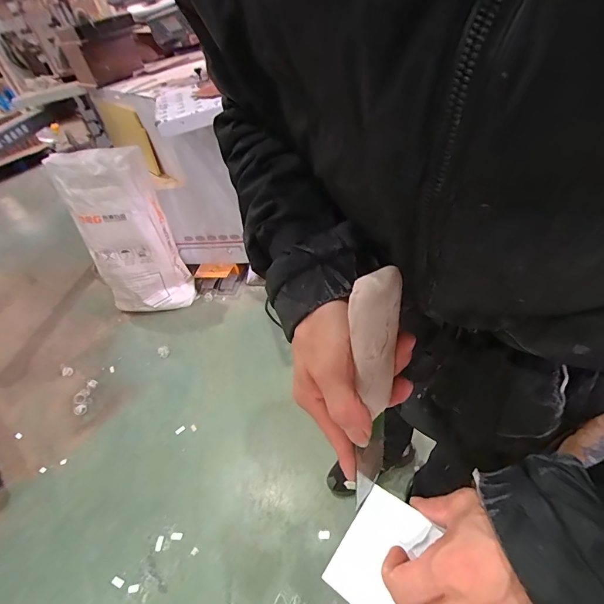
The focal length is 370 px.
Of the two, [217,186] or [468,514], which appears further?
[217,186]

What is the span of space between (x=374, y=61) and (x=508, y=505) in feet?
0.83

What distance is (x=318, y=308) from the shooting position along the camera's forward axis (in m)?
0.25

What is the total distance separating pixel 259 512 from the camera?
1.03m

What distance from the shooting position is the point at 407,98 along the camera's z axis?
15.2cm

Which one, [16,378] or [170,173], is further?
[170,173]

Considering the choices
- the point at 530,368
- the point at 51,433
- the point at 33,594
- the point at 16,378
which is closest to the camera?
the point at 530,368

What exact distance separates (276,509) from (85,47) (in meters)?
2.48

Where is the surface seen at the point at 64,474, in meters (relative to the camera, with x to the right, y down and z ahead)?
(-0.757, 0.551, 1.184)

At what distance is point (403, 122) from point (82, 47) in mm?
2563

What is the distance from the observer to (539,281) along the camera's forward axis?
6.79 inches

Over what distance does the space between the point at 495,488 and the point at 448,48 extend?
24.7 cm

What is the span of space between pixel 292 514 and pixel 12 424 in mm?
1060

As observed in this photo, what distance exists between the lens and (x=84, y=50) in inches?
78.54

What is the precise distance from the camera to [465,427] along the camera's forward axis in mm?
391

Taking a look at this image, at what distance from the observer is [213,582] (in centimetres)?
93.2

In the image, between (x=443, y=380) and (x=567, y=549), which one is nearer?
(x=567, y=549)

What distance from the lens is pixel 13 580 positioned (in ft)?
3.09

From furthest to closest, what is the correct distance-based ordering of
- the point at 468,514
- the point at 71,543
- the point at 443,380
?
the point at 71,543
the point at 443,380
the point at 468,514

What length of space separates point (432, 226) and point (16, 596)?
131.0 cm

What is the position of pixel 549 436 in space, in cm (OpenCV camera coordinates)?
(22.6, 12.3, 33.9)

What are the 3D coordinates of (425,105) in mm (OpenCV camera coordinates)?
(49, -79, 149)

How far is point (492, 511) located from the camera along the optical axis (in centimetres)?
22.8
